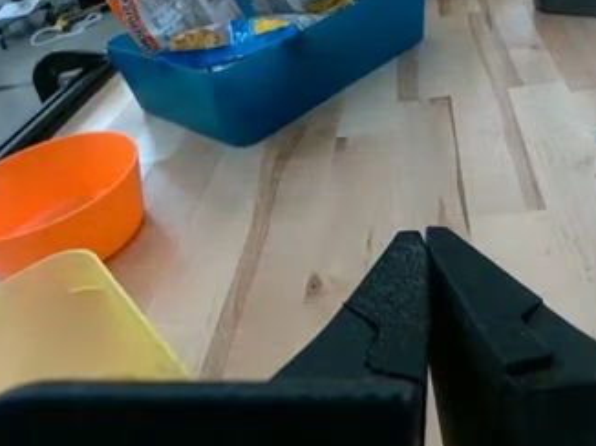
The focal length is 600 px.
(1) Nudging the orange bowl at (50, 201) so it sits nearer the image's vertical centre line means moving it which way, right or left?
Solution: Right
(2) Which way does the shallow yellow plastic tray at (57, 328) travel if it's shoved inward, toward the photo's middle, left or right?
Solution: Right
